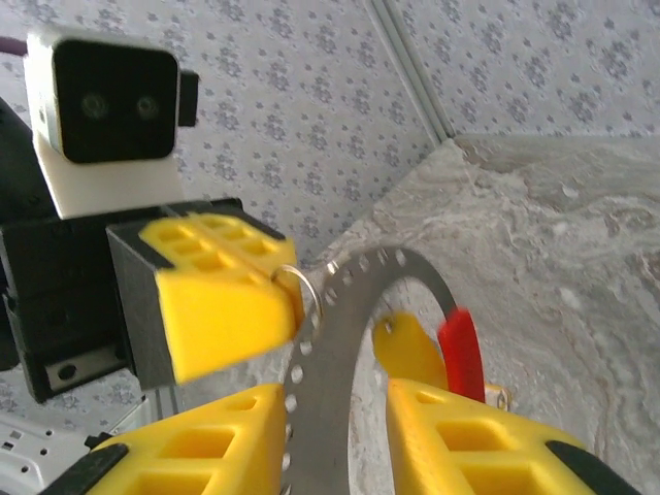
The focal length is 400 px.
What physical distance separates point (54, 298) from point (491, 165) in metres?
0.66

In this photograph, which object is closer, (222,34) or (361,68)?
(222,34)

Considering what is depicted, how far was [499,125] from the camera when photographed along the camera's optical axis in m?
0.74

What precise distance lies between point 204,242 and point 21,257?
0.194ft

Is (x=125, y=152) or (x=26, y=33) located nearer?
(x=125, y=152)

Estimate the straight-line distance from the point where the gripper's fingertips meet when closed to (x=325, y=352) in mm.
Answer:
22

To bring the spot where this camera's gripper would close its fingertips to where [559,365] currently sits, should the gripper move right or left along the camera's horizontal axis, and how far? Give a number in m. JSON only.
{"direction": "right", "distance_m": 0.209}

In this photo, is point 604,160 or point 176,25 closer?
point 604,160

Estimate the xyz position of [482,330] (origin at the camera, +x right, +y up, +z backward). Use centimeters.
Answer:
(16.6, -9.1, -44.2)

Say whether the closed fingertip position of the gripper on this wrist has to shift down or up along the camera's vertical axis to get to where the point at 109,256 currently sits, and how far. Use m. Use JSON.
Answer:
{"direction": "up", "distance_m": 0.032}

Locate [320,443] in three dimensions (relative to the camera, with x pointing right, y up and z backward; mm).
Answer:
(-3, -53, -109)

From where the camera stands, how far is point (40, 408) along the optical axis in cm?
66.6

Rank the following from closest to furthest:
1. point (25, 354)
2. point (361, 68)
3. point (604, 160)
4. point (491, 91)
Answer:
point (25, 354)
point (604, 160)
point (491, 91)
point (361, 68)

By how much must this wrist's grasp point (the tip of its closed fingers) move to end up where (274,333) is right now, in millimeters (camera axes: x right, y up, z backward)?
(-17, 11, -20)

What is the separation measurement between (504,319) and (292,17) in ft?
1.98

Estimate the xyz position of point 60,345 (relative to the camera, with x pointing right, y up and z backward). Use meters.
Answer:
(-0.096, -0.035, -0.142)

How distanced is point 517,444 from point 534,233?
19.66 inches

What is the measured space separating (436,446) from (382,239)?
2.063 ft

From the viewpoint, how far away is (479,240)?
553 mm

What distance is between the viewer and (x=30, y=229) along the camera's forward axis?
0.426 feet

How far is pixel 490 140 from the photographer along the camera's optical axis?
734 mm

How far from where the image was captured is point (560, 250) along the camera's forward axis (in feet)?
1.52

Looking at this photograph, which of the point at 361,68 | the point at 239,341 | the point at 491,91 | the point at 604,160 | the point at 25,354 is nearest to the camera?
the point at 239,341

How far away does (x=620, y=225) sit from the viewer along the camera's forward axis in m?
0.44

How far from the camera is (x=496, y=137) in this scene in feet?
2.39

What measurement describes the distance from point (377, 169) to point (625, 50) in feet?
1.47

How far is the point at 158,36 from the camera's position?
24.23 inches
